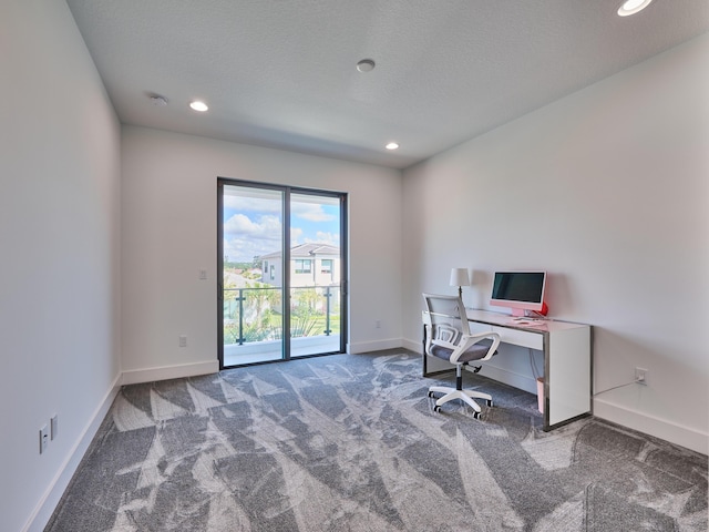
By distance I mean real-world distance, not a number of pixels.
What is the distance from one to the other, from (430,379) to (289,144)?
10.4 ft

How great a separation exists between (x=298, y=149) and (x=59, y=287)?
2962 mm

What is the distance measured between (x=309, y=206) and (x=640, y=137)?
11.3ft

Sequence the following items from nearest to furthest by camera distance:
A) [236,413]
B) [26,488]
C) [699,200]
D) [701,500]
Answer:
[26,488], [701,500], [699,200], [236,413]

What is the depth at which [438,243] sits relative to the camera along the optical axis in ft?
14.2

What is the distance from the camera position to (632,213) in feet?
8.16

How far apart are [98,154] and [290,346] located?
290 cm

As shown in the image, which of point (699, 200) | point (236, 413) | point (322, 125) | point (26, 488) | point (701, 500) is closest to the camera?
point (26, 488)

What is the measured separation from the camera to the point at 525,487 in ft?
5.98

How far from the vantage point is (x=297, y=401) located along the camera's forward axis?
9.81 feet

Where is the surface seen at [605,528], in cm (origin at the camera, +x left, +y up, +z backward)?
(-116, -121, -153)

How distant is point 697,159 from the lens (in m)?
2.17

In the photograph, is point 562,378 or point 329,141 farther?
point 329,141

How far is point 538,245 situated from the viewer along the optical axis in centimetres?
313

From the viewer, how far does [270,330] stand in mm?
4344

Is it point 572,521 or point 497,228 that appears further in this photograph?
point 497,228

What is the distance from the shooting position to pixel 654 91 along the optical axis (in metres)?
2.37

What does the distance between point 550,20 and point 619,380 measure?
8.45 feet

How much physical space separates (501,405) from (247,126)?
367cm

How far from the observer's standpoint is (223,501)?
172 cm

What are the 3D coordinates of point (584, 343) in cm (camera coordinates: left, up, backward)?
(-184, -62, -265)

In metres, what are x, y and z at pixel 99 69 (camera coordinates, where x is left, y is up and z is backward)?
(1.92, 1.48, -2.48)

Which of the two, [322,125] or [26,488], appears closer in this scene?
[26,488]
